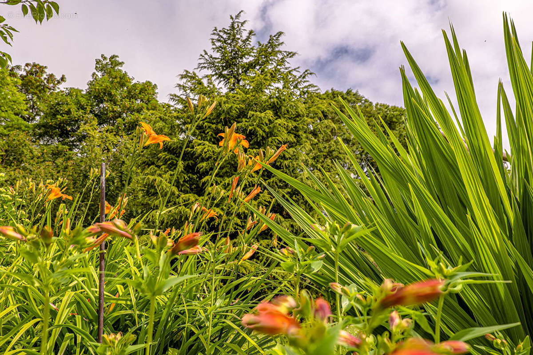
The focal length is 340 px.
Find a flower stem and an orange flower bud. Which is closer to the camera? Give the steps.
Flower stem: pixel (336, 281), depth ~ 47.2 cm
Orange flower bud: pixel (414, 293), depth ~ 30.7 cm
Comparison: 30.7 < 47.2
Closer to the camera: orange flower bud
